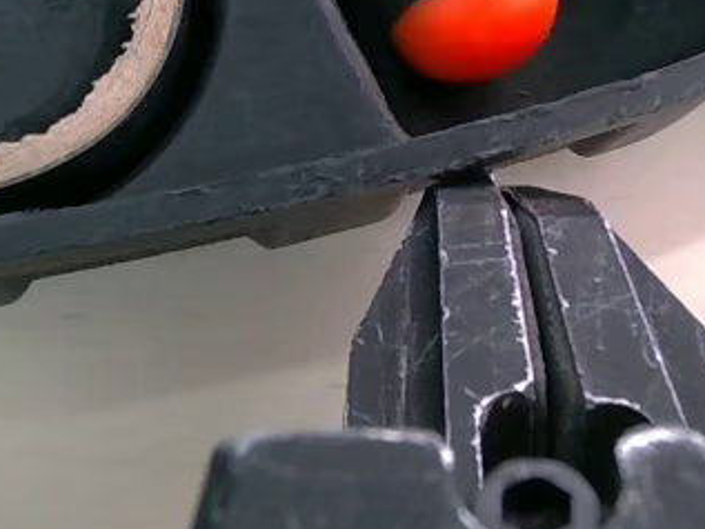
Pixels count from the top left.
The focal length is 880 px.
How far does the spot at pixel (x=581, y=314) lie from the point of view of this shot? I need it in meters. 0.07
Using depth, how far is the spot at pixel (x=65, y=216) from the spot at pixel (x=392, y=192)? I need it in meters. 0.03
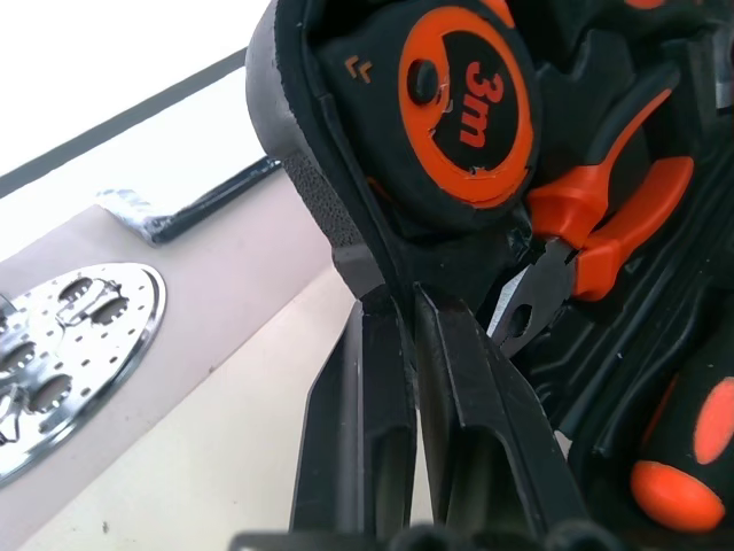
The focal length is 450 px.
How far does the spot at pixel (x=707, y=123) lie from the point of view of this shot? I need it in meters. 0.17
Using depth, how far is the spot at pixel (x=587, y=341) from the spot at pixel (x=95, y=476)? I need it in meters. 0.23
